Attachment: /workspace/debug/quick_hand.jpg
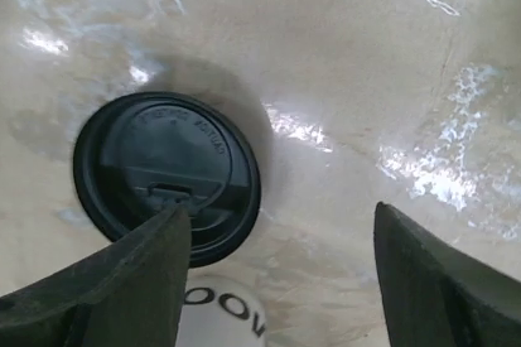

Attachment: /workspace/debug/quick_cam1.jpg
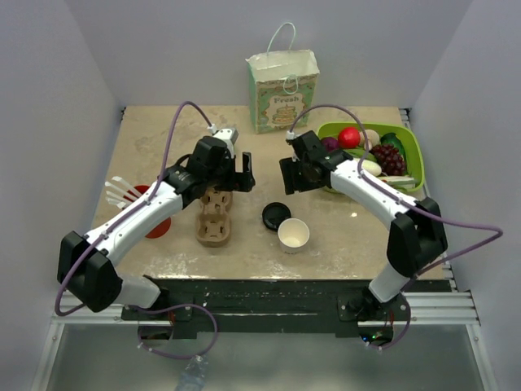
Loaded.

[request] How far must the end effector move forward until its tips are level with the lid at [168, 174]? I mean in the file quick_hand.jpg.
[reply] 3.0 inches.
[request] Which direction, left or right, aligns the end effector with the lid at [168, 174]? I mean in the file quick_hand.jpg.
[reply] Left.
